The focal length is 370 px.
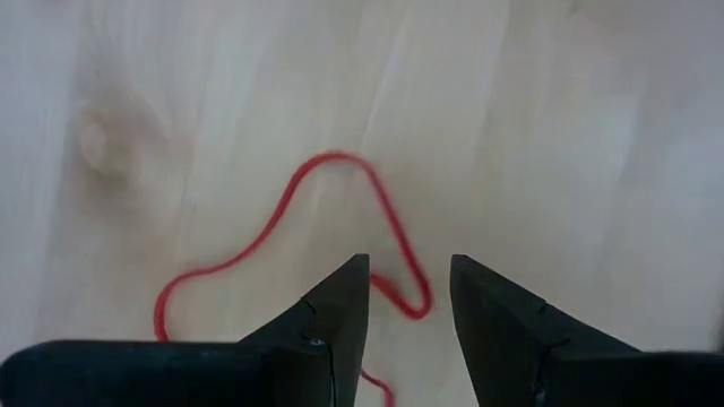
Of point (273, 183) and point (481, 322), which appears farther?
point (273, 183)

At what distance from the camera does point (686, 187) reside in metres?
0.118

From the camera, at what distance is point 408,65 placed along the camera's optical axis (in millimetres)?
119

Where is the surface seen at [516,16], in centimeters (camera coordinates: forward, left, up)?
(11.6, -4.8, 6.1)

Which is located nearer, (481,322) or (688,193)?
(481,322)

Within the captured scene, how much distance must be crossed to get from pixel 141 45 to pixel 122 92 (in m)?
0.017

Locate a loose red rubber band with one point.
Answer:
(390, 215)

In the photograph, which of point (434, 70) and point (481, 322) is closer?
point (481, 322)

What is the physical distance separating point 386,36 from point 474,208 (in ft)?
0.207

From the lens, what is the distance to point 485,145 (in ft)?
0.393

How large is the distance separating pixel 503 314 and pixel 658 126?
0.311ft

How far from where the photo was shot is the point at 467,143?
0.394 ft

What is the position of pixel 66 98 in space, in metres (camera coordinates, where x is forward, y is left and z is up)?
(0.125, 0.103, 0.037)

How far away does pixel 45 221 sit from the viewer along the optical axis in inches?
5.07

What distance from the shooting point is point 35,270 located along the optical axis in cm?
13.1

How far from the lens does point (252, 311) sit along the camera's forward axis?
5.06 inches

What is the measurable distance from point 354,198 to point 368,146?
0.018 metres

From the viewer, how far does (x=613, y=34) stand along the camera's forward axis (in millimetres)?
115
